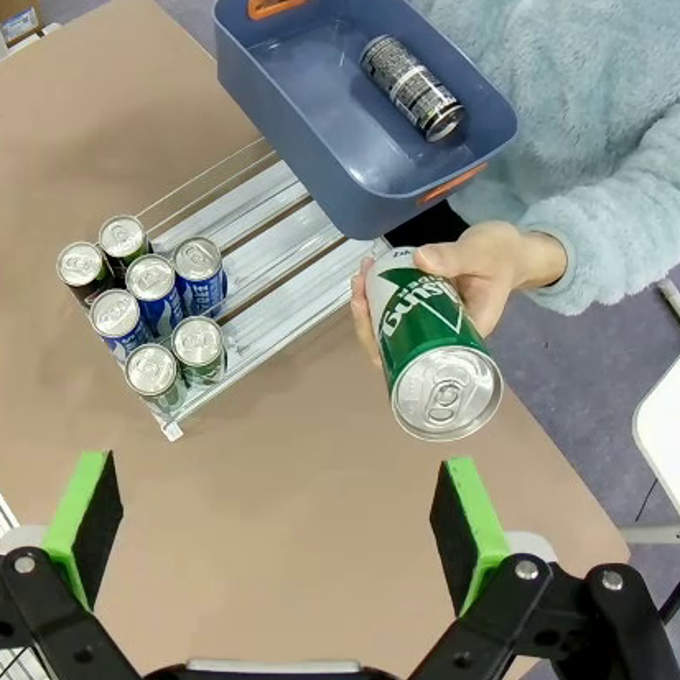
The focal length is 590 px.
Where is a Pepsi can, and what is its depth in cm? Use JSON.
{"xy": [198, 264], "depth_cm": 61.3}
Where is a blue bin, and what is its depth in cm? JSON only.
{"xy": [287, 55], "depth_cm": 60.9}
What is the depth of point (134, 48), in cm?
88.4
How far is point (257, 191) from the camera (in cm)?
79.6
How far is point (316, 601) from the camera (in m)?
0.634
